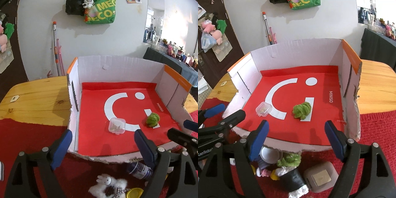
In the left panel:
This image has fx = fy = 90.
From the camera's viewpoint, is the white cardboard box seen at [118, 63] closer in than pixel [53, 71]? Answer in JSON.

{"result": true}

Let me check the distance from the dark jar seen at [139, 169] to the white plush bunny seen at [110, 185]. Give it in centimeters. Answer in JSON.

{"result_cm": 5.4}

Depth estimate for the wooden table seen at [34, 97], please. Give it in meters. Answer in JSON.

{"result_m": 0.277}

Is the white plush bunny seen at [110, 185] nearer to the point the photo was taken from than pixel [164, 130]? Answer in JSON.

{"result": true}

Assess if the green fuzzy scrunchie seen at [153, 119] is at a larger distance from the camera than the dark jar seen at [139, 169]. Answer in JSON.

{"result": true}

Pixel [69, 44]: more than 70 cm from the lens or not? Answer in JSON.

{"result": true}

